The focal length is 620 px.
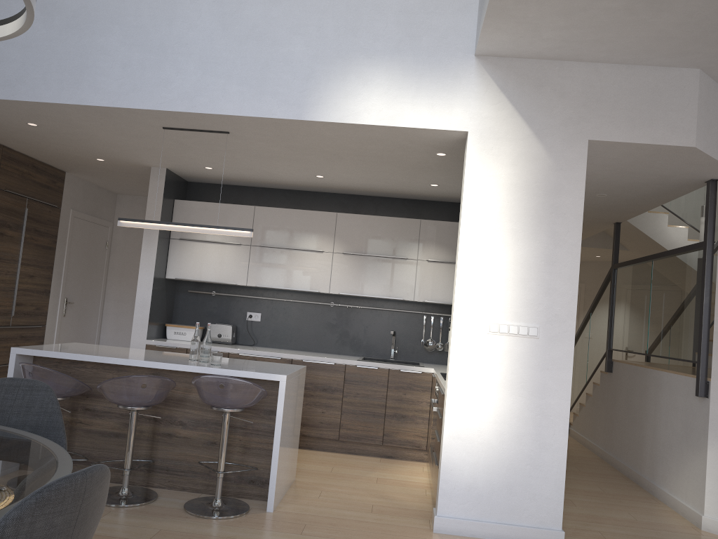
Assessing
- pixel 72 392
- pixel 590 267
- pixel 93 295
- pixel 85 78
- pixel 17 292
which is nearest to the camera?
pixel 72 392

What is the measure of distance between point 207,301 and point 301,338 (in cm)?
107

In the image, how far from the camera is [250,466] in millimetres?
4045

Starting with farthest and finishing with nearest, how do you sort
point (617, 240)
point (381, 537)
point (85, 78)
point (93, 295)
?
1. point (93, 295)
2. point (617, 240)
3. point (85, 78)
4. point (381, 537)

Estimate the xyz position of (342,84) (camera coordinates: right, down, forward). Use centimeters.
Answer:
(-11, -121, 406)

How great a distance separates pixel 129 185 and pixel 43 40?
303 centimetres

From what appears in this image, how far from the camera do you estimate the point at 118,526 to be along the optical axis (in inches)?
134

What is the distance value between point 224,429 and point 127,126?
7.75 ft

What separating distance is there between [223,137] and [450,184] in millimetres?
2037

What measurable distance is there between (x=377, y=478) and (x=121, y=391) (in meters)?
2.16

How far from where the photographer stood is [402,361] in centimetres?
613

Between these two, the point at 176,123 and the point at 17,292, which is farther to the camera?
the point at 17,292

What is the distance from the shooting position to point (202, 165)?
5.74m

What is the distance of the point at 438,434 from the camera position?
168 inches

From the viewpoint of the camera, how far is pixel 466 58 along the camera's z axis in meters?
4.01

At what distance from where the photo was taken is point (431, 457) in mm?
4851

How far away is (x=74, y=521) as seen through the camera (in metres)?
1.30

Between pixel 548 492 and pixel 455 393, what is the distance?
806 millimetres

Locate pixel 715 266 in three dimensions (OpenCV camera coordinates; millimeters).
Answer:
(4003, -35, 6981)

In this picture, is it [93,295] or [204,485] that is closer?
[204,485]

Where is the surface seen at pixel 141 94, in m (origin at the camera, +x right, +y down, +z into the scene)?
(-1.45, -1.17, 4.15)

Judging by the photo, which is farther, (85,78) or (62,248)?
(62,248)

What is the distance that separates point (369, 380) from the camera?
568cm
